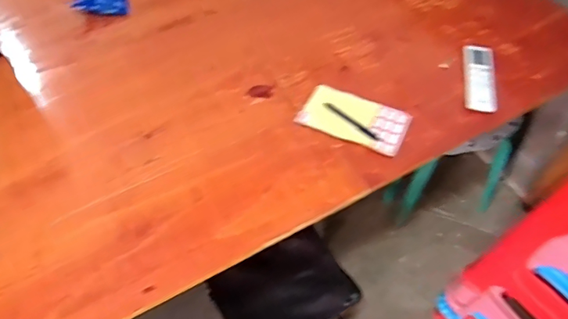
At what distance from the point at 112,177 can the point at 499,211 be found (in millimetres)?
1180

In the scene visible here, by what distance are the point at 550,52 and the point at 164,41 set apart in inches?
33.03

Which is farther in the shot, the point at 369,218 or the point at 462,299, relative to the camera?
the point at 369,218

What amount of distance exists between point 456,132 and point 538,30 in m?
0.334

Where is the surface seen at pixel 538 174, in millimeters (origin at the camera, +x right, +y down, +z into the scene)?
(766, 46, 1401)

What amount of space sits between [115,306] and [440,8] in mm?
923

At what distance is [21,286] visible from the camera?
2.305ft

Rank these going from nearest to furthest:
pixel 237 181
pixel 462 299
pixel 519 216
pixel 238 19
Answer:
pixel 237 181, pixel 238 19, pixel 462 299, pixel 519 216

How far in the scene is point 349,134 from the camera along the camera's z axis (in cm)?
88.7

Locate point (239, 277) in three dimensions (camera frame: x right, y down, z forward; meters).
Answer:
(-0.103, 0.275, 1.088)

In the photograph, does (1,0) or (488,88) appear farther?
(1,0)

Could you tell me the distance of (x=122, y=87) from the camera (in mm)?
941

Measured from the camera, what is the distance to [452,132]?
916mm

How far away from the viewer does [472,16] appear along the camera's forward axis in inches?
42.34

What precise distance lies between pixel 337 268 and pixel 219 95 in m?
0.512

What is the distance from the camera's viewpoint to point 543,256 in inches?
34.74

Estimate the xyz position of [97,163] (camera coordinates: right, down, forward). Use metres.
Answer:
(-0.333, 0.008, 0.831)

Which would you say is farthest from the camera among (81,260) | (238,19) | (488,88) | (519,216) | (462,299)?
(519,216)

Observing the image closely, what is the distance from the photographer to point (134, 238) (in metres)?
0.751

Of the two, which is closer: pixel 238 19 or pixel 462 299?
pixel 238 19

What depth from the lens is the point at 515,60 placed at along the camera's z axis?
1073mm

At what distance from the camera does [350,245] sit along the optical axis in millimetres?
1409

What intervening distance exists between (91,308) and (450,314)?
90.1 cm
